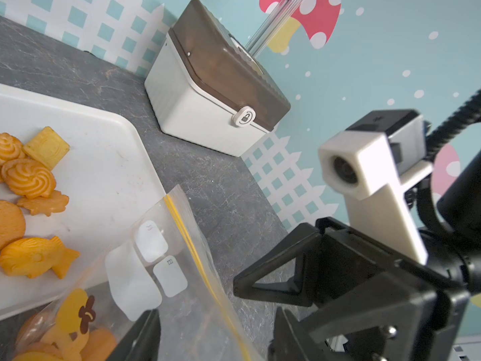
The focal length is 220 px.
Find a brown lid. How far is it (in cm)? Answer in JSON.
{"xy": [228, 74], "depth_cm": 44.8}
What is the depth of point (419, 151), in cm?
11.9
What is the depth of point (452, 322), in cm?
11.1
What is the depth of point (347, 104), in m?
0.62
